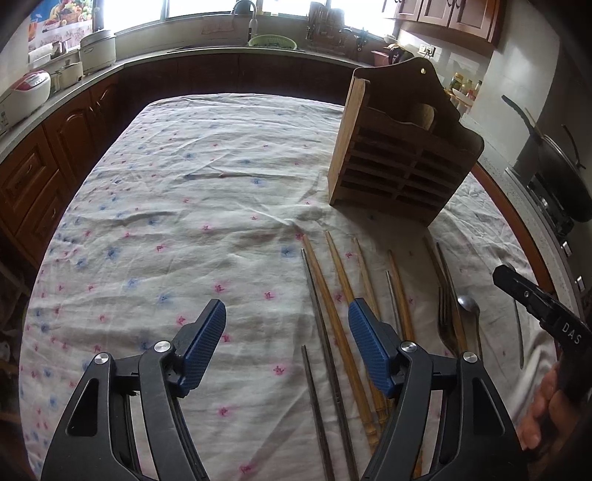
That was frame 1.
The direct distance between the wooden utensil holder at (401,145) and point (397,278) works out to 12.7 centimetres.
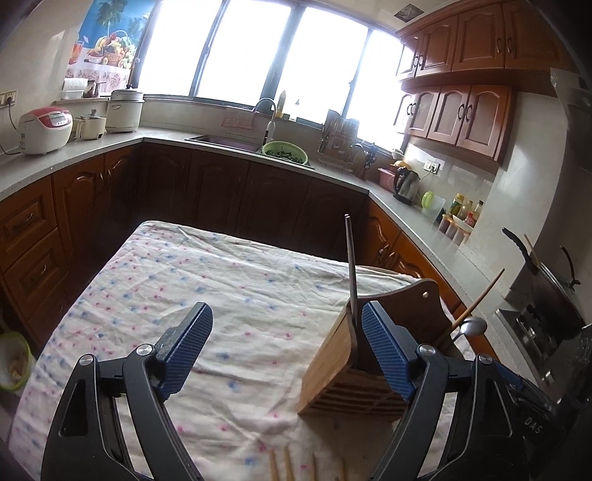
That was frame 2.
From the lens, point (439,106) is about 99.3 centimetres away.
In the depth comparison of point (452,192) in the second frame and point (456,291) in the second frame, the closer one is point (456,291) in the second frame.
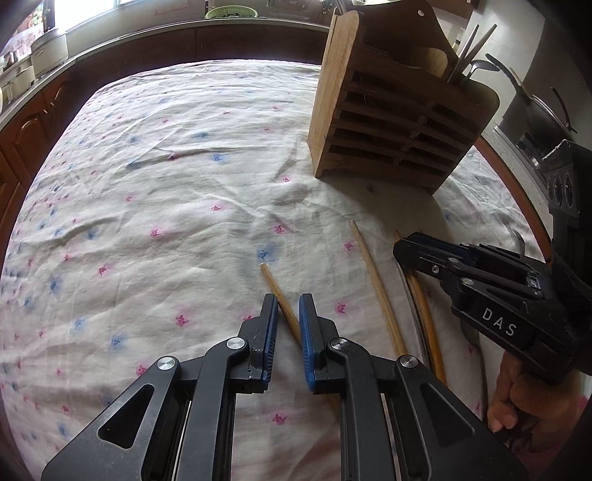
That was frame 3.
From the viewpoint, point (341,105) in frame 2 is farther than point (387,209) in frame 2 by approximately 63.6 centimetres.
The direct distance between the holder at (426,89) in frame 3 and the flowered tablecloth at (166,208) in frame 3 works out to 20.5 centimetres.
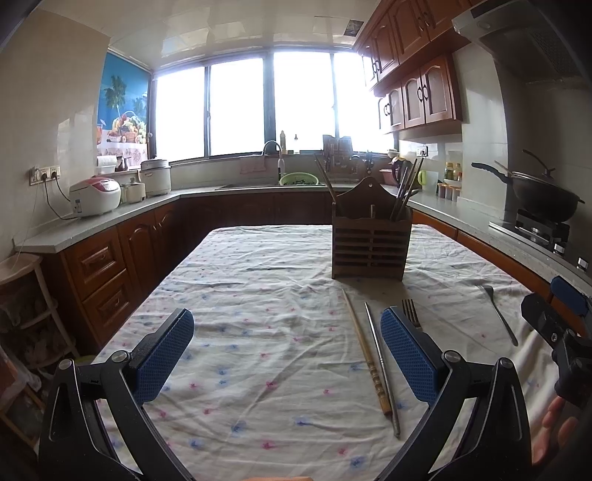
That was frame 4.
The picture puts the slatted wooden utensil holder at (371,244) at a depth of 38.8 centimetres.
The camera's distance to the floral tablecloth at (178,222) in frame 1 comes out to 20.3 centimetres.
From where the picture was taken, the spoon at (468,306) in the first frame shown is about 18.8 centimetres away.
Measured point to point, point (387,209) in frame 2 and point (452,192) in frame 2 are 63.6 centimetres apart.
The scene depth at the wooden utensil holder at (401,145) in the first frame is 18.0 centimetres.
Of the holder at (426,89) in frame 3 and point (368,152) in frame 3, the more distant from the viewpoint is point (368,152) in frame 3.
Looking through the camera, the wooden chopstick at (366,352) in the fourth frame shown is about 23.6 centimetres away.
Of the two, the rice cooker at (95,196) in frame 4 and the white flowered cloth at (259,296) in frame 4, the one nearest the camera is the white flowered cloth.
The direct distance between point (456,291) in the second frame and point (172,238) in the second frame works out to 76.9 centimetres.
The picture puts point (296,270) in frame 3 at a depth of 14.0 centimetres.
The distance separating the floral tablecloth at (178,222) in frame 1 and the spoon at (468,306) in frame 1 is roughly 32.1 centimetres.
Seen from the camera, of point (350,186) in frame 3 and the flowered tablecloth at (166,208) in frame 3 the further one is point (350,186) in frame 3.
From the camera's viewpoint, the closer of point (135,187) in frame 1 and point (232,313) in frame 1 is point (232,313) in frame 1.
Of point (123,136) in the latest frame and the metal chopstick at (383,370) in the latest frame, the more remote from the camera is point (123,136) in the latest frame.
